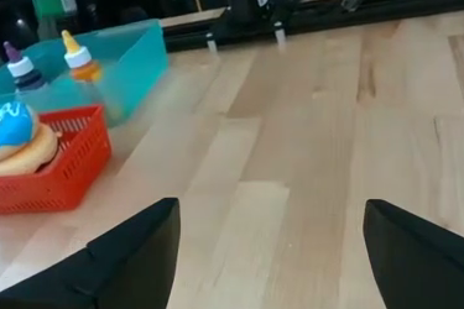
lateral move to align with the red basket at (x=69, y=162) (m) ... 0.165 to the left
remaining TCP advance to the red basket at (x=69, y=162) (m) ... 0.250
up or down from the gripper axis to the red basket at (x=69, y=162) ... down
